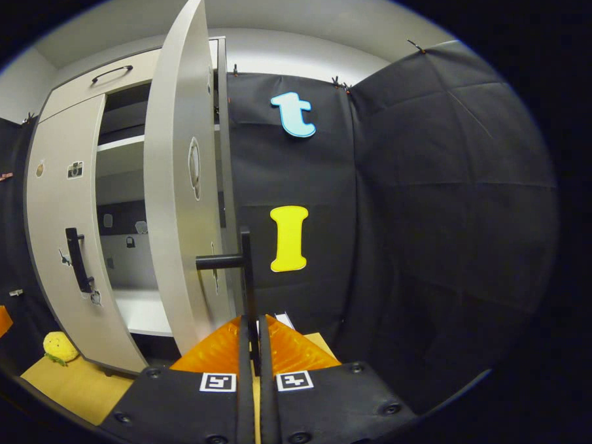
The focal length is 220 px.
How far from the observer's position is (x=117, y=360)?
0.231 meters

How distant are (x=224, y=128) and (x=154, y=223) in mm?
272

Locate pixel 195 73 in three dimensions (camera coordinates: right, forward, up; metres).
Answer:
(-0.076, 0.122, 0.148)

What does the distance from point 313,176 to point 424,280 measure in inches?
25.53

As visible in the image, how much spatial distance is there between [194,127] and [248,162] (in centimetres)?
68.7

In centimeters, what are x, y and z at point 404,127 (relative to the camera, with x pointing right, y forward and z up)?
(44.6, 66.1, 40.3)

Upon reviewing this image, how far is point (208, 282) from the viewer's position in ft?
0.516

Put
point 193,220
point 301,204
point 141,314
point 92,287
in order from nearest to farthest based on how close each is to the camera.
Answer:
point 193,220
point 92,287
point 141,314
point 301,204

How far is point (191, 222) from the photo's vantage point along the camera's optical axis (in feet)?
0.376

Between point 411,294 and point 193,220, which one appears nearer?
point 193,220

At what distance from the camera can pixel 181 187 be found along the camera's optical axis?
0.317 ft

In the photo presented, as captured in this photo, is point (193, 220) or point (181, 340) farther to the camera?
point (193, 220)

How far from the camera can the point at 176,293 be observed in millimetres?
87

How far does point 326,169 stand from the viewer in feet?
2.987

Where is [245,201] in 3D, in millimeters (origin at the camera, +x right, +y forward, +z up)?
(-195, 799, 91)

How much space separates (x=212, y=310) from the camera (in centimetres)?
15.1

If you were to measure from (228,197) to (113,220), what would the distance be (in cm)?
49.8

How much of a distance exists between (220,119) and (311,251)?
738 millimetres

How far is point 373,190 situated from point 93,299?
40.16 inches

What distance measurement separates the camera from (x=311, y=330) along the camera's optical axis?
3.171 ft

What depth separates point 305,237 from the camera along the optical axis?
89.9 cm

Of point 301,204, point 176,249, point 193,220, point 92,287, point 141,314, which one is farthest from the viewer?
point 301,204

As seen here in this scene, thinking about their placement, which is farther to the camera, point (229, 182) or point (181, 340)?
point (229, 182)
